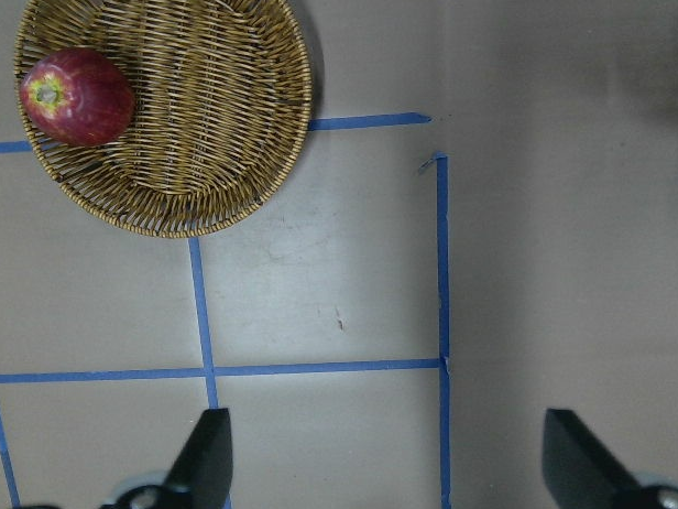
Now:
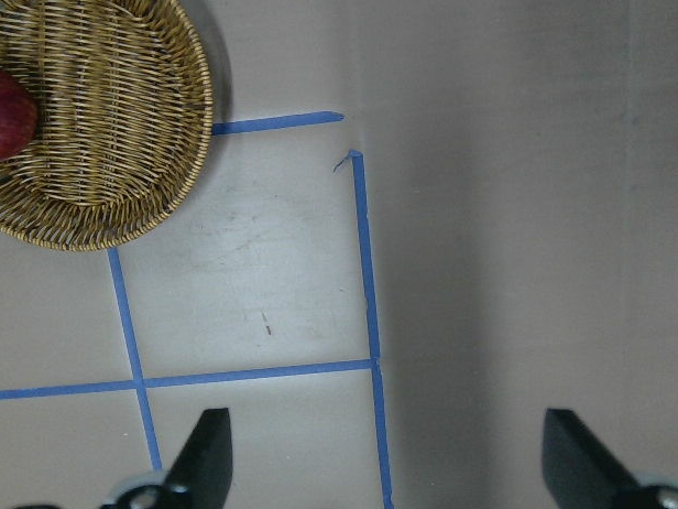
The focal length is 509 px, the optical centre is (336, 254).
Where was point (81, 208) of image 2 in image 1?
[168, 196]
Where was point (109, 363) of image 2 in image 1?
[181, 349]
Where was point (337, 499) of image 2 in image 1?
[395, 496]
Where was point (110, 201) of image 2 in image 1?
[197, 190]
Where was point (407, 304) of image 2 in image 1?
[480, 306]
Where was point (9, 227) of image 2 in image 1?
[101, 211]
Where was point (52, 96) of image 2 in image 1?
[148, 86]
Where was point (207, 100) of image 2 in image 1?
[306, 96]
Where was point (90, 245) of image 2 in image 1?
[180, 232]
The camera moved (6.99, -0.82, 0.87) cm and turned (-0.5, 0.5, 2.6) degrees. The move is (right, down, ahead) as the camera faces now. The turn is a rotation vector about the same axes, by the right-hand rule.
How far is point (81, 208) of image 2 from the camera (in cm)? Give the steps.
Same point in image 1: (168, 196)
Lens distortion: small
With the camera's turn undone = (168, 196) rotated by (0.5, -0.5, -2.6) degrees = (160, 199)
Shift in x = 160 - 81 = 79 px
Pixels from centre = 160 - 336 = -176 px
Depth = (focal length * move right - pixels from centre * move ahead) / shift = (509 * 6.99 - (-176) * 0.87) / 79 = (3557.91 - (-153.12)) / 79 = 3711.03 / 79 = 47.0 cm
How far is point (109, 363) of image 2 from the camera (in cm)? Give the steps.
Same point in image 1: (181, 349)
Lens distortion: small
With the camera's turn undone = (181, 349) rotated by (0.5, -0.5, -2.6) degrees = (181, 352)
Shift in x = 181 - 109 = 72 px
Pixels from centre = 181 - 336 = -155 px
Depth = (focal length * move right - pixels from centre * move ahead) / shift = (509 * 6.99 - (-155) * 0.87) / 72 = (3557.91 - (-134.85)) / 72 = 3692.76 / 72 = 51.3 cm
